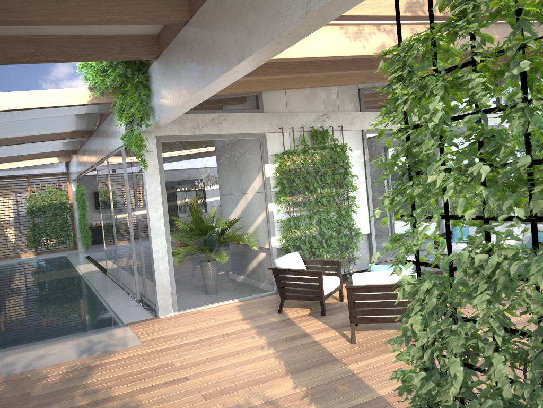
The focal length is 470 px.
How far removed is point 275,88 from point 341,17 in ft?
10.3

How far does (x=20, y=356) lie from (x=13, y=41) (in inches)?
143

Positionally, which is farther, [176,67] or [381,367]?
[176,67]

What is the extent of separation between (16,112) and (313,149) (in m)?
5.08

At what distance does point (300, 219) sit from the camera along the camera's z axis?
787 centimetres

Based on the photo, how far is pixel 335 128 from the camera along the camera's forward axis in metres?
8.33

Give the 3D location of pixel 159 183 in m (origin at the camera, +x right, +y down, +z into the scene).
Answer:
(-1.64, -0.31, 6.89)

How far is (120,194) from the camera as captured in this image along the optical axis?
8862 millimetres

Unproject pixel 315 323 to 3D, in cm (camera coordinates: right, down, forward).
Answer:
(55, 150, 593)

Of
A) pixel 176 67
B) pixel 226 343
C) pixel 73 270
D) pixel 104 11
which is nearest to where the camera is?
pixel 104 11

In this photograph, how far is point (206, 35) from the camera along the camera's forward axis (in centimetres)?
413

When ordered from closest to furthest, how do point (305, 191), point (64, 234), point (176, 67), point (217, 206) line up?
point (176, 67) < point (217, 206) < point (305, 191) < point (64, 234)

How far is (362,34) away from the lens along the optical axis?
5819 millimetres

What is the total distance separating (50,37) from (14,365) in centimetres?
368

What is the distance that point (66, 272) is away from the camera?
13.2m

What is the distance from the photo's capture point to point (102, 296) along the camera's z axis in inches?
355

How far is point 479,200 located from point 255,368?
338 cm

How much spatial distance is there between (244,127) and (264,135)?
391mm

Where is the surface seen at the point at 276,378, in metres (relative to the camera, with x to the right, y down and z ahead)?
(0.05, 1.60, 4.33)

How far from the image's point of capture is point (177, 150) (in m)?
7.08

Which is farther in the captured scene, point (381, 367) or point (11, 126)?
point (11, 126)

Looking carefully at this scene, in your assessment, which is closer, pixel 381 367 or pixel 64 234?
pixel 381 367

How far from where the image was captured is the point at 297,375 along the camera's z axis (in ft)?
14.3
